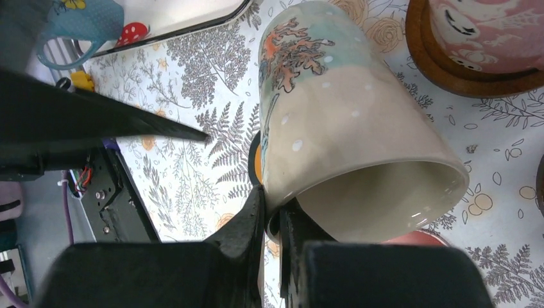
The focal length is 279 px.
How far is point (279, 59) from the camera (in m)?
0.153
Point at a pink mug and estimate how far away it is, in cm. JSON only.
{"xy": [488, 31], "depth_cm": 11.5}
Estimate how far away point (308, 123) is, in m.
0.115
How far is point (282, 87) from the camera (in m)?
0.138
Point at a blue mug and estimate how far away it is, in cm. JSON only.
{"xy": [78, 26], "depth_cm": 33.8}
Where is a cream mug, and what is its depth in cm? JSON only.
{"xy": [340, 128], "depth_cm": 10.6}
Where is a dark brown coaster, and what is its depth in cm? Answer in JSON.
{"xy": [436, 70], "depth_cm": 19.1}
